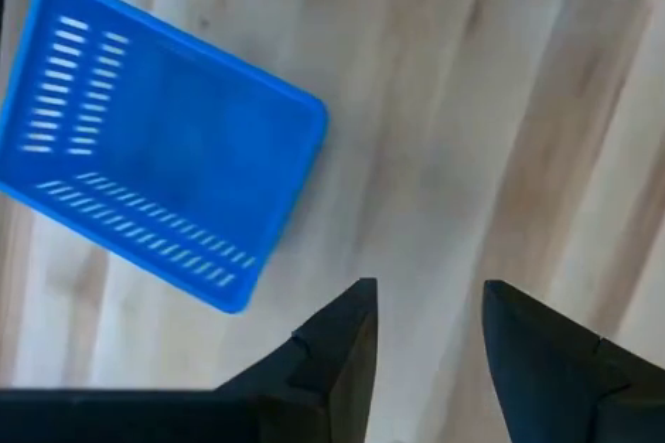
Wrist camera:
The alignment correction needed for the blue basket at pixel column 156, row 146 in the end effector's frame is 15.7 cm to the left and 0.4 cm up.
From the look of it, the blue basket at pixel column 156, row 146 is 27.8 cm from the camera.
